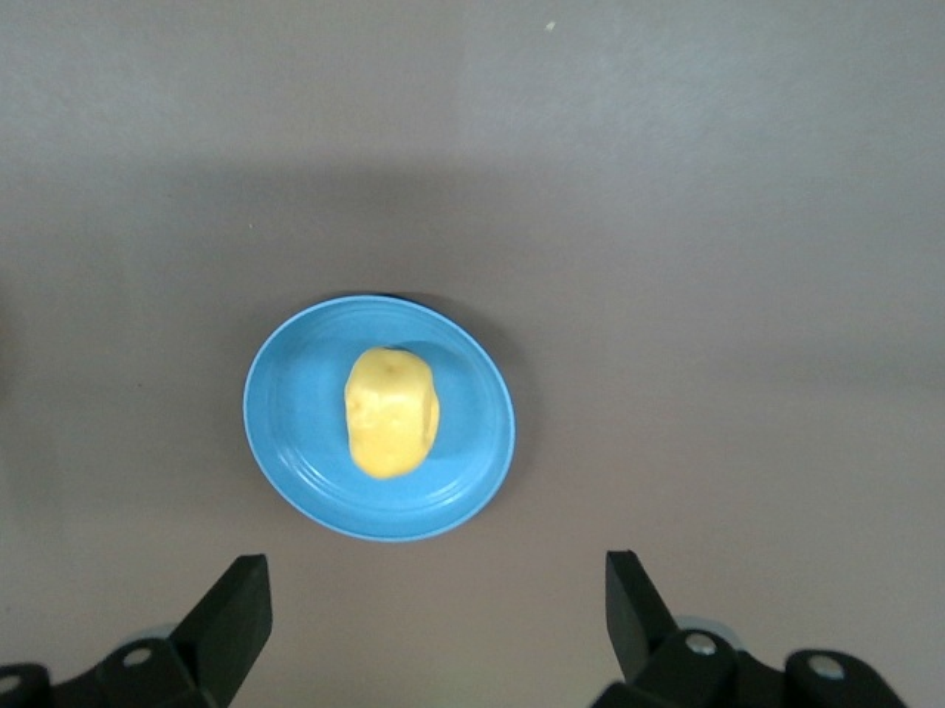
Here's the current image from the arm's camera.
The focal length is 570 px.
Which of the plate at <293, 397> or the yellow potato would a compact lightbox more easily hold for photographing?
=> the yellow potato
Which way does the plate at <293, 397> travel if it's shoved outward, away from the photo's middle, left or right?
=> left
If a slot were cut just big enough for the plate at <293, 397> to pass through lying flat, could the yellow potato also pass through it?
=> yes
